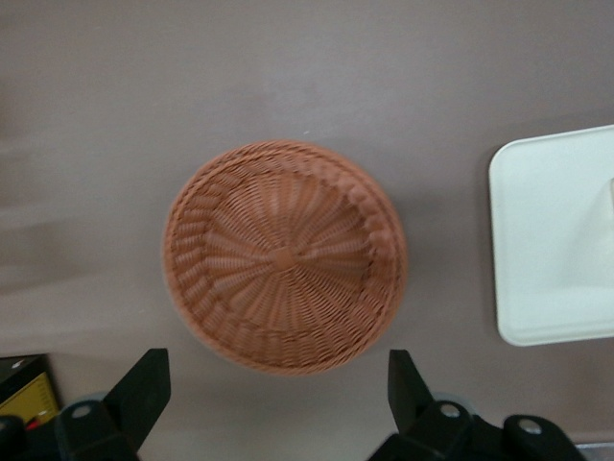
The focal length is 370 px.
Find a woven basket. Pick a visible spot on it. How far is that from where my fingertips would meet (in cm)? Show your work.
Where the fingertips would meet: at (282, 354), depth ~ 16.3 cm
Woven basket: at (286, 254), depth ~ 48.2 cm
Ahead = object depth - fingertip depth = 48.2 - 16.3 = 31.9 cm
Right of the fingertips ~ -1.8 cm
Down from the fingertips ~ -2.7 cm
Distance = sqrt(ahead**2 + right**2 + down**2) = sqrt(31.9**2 + (-1.8)**2 + (-2.7)**2) = 32.1 cm
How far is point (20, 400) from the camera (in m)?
0.51
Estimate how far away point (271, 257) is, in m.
0.48
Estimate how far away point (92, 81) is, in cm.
46.5
